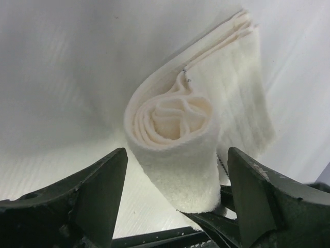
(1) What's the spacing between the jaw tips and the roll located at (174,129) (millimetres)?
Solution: 17
